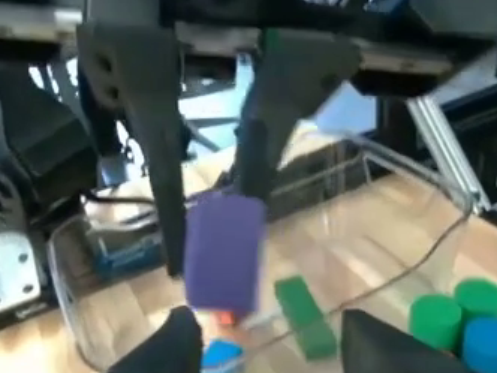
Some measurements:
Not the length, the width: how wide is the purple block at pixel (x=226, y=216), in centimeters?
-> 2.1cm
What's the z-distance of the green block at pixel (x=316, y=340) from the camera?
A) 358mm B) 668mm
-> A) 358mm
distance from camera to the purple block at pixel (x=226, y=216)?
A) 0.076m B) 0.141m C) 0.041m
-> B) 0.141m
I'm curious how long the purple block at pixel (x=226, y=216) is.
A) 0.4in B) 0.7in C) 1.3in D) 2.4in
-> C) 1.3in
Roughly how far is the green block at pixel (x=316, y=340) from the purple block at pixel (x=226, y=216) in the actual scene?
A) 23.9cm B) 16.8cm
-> A) 23.9cm
